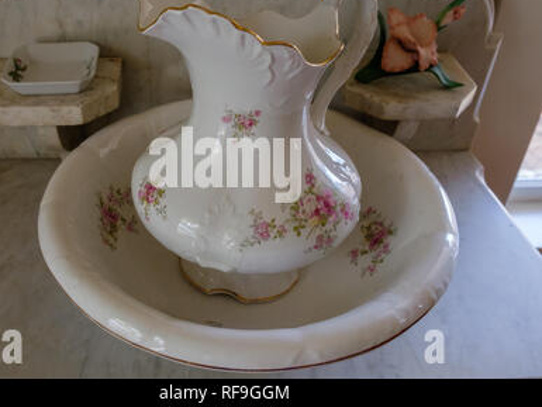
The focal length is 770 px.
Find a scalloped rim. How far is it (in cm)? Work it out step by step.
Location: (238, 28)
Edges: (140, 3), (337, 57)
Apparent size = sqrt((337 - 140)^2 + (57 - 3)^2) = 204 px
Actual size ≈ 16.2 cm
Distance = focal length * actual size / apparent size = 770 * 16.2 / 204 = 61.1 cm
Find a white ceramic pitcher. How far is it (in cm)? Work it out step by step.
Location: (254, 107)
Edges: (237, 296), (271, 11)
Apparent size = sqrt((271 - 237)^2 + (296 - 11)^2) = 287 px
Actual size ≈ 26.2 cm
Distance = focal length * actual size / apparent size = 770 * 26.2 / 287 = 70.3 cm
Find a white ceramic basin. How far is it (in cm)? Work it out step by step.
Location: (224, 324)
Edges: (41, 245), (452, 268)
Apparent size = sqrt((452 - 41)^2 + (268 - 245)^2) = 412 px
Actual size ≈ 41.7 cm
Distance = focal length * actual size / apparent size = 770 * 41.7 / 412 = 77.9 cm
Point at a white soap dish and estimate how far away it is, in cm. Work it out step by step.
Location: (51, 68)
Edges: (2, 75), (96, 62)
Apparent size = sqrt((96 - 2)^2 + (75 - 62)^2) = 95 px
Actual size ≈ 11.0 cm
Distance = focal length * actual size / apparent size = 770 * 11.0 / 95 = 89.2 cm
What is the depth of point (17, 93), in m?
0.854
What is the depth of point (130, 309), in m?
0.665
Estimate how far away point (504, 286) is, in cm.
84.4
